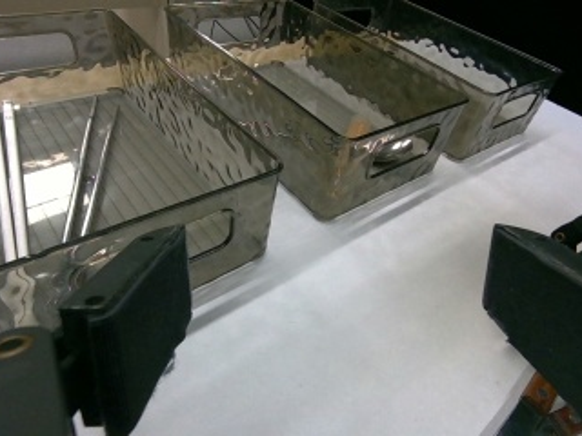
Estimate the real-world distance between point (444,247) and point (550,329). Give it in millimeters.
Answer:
Straight line: 242mm.
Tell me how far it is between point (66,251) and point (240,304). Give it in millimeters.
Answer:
It's about 108mm.
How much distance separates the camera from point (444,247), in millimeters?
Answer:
304mm or so.
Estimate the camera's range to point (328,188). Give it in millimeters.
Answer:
The depth is 285mm.
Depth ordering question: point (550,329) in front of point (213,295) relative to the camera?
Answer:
Yep.
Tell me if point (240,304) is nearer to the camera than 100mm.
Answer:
Nope.
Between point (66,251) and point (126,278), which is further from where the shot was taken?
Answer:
Point (66,251) is further away.
